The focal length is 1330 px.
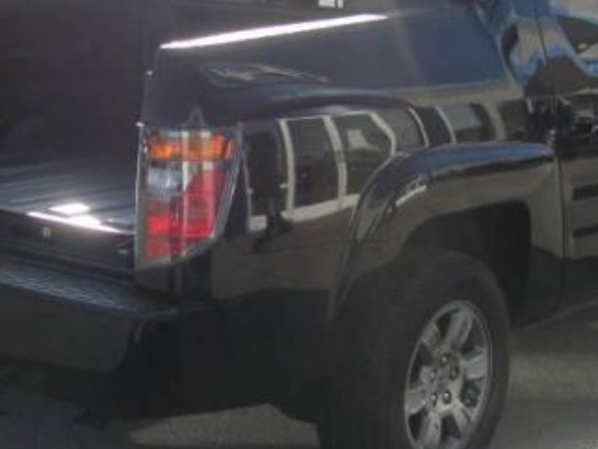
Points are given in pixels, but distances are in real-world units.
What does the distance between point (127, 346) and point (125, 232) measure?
43 centimetres

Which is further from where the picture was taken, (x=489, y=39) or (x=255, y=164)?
(x=489, y=39)

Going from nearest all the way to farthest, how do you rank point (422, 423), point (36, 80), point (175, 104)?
point (175, 104) → point (422, 423) → point (36, 80)

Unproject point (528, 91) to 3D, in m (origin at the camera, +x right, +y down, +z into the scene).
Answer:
(0.77, -0.45, 4.58)

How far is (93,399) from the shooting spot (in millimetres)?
3534

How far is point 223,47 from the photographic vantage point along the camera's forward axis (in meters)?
3.60

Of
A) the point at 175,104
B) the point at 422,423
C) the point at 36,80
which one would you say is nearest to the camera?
the point at 175,104

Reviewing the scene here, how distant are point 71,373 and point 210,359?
0.37 metres

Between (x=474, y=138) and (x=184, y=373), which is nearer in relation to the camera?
(x=184, y=373)

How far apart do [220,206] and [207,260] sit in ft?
0.47

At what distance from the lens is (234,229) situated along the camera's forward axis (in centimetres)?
352

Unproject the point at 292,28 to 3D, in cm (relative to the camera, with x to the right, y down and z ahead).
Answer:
(-2, -56, 382)

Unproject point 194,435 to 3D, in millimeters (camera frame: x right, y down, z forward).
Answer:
(-378, 751, 4843)

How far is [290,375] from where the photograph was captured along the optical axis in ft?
12.3

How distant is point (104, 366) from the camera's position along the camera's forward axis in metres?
3.48

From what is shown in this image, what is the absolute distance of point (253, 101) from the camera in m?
3.53

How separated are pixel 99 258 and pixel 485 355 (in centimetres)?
138

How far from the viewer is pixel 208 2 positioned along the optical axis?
5495mm

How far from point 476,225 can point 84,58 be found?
1.80 meters

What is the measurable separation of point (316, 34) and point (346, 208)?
0.51 metres

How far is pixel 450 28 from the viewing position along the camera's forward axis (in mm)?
4332

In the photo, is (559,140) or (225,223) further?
(559,140)

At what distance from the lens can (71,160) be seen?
202 inches
